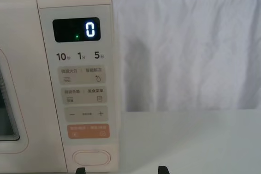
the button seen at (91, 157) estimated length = 56 millimetres.
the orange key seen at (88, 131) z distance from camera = 254 millimetres.
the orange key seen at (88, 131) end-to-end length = 59 millimetres.
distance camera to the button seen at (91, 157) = 273 millimetres.
